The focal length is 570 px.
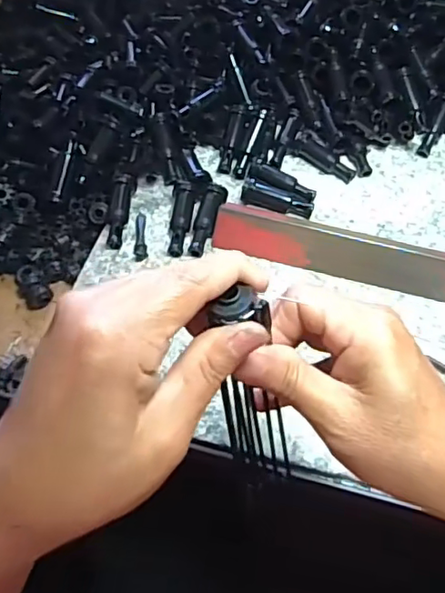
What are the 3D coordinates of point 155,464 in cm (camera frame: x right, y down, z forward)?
(-2.2, 5.5, 21.8)

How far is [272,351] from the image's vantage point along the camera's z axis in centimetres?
26.1

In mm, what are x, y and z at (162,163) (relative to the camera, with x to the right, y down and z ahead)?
(-54, -130, 528)

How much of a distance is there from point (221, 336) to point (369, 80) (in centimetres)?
38.7

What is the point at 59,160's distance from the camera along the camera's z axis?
1.710ft

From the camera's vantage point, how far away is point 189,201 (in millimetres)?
510

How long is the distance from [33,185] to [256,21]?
0.275 metres

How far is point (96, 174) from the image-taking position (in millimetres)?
524

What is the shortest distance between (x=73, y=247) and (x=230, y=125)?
0.609 feet

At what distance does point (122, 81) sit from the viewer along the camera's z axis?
555 mm

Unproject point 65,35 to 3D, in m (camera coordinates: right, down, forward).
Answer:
(-0.188, -0.320, 0.665)

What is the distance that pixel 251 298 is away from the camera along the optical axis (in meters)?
0.235

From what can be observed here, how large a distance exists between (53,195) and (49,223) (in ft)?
0.117

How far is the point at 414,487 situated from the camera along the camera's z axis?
24.6cm

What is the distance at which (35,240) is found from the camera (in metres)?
0.527

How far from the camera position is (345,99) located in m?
0.520
